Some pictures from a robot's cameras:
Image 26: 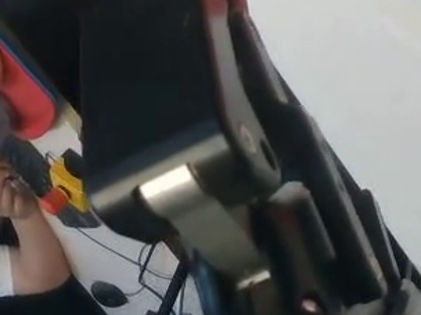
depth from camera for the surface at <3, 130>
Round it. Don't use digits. one hundred thirty-eight centimetres
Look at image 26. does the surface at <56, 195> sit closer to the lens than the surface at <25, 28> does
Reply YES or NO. YES
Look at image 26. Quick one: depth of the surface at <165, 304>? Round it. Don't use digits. one hundred sixteen centimetres
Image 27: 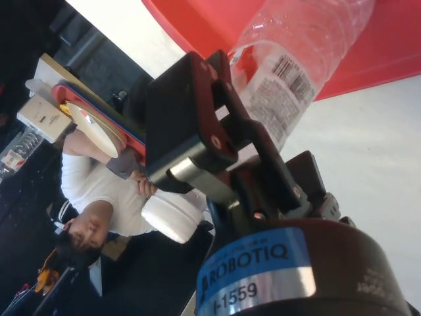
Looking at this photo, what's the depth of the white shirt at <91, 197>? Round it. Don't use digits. one hundred eighty-four centimetres
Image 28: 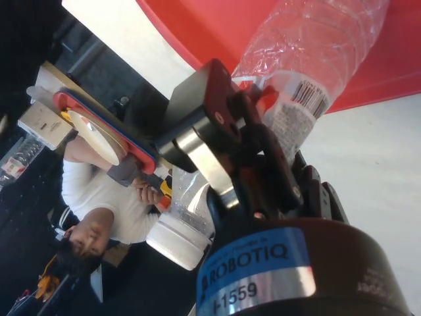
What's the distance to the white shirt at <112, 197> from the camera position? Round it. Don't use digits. one hundred eighty-six centimetres
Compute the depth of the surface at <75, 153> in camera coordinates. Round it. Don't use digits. one hundred sixty-seven centimetres
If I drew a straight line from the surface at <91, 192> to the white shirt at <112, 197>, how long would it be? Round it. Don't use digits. ten centimetres
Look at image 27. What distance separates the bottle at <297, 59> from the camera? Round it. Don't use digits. twenty-three centimetres
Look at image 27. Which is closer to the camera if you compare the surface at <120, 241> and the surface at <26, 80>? the surface at <26, 80>
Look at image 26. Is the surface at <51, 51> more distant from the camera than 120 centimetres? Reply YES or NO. YES
